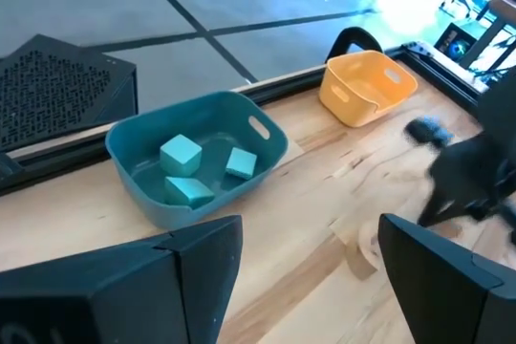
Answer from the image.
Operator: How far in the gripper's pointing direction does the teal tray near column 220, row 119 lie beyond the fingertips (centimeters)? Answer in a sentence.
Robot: Along where the gripper points, the separation between its tips and the teal tray near column 220, row 119 is 26.0 centimeters.
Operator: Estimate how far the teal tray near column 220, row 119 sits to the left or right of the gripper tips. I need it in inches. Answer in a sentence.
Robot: Laterally, the teal tray near column 220, row 119 lies away from the gripper tips by 3.2 inches left.
